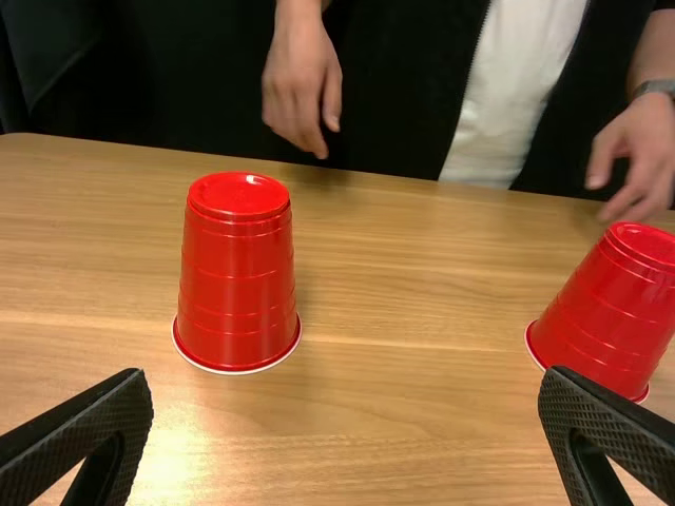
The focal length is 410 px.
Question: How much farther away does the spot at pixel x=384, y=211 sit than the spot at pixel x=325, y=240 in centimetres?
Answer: By about 8.1 cm.

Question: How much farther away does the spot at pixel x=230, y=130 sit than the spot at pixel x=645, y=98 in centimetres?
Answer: By about 21.8 cm.

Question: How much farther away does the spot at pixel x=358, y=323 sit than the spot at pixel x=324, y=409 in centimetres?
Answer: By about 7.4 cm.

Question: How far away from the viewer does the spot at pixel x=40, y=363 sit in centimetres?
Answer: It's roughly 26.2 cm from the lens.

